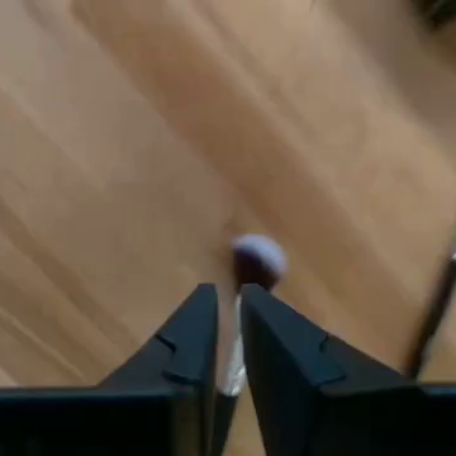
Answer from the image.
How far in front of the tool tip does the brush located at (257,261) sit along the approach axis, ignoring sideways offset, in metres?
I'd say 0.079 metres.
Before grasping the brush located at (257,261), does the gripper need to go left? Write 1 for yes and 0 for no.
0
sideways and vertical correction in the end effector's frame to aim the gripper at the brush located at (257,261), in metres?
The gripper should go 0.019 metres right and 0.026 metres down.
